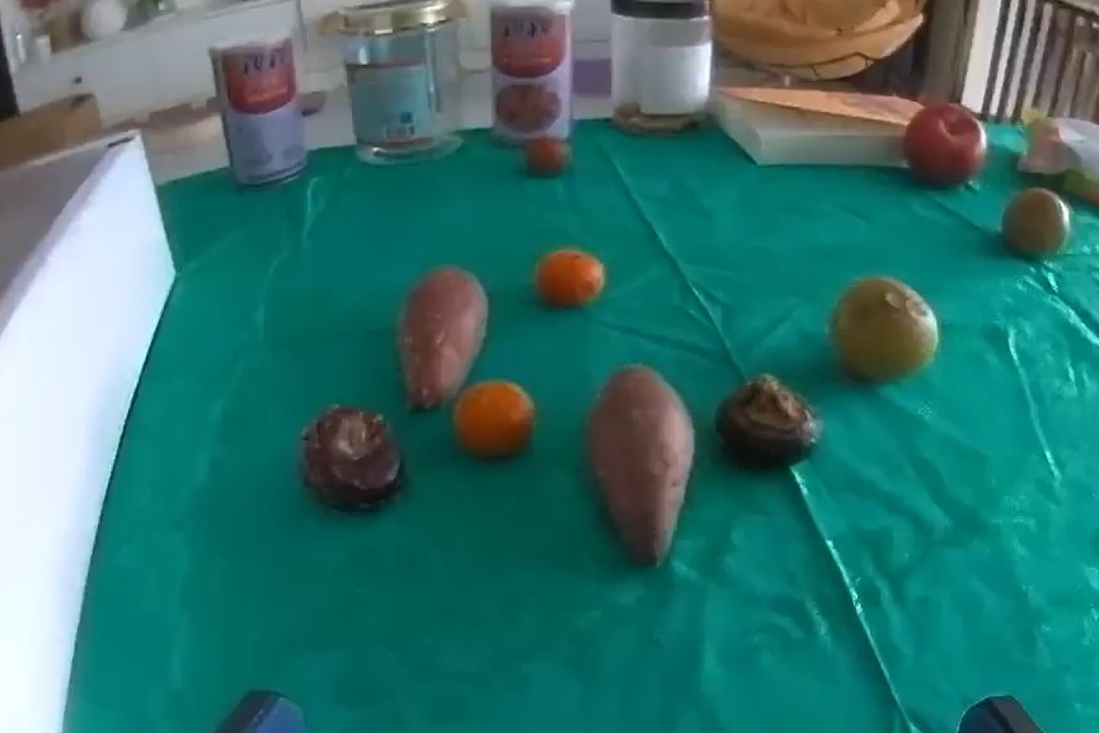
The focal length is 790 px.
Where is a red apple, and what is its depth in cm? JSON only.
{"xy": [943, 141], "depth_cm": 51.7}
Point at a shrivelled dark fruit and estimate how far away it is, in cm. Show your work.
Position in the image: (766, 422)
Opposite edges: (731, 393), (798, 460)
Apparent span = √((798 − 731)² + (460 − 393)²) = 95 px
Actual span ≈ 3.8 cm
Depth = focal length × actual span ÷ apparent span = 790 × 3.8 ÷ 95 = 31.6 cm
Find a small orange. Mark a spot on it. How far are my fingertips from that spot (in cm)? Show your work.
Where the fingertips would meet: at (626, 678), depth ≈ 13.1 cm
Small orange: at (492, 417), depth ≈ 29.9 cm
Ahead = object depth − fingertip depth = 29.9 − 13.1 = 16.8 cm
Right of the fingertips ≈ -5.2 cm
Down from the fingertips ≈ -5.7 cm
Total distance = √(ahead² + right² + down²) = √(16.8² + (-5.2)² + (-5.7)²) = 18.5 cm
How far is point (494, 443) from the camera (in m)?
0.301
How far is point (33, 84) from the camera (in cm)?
201.7
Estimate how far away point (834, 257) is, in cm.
45.0
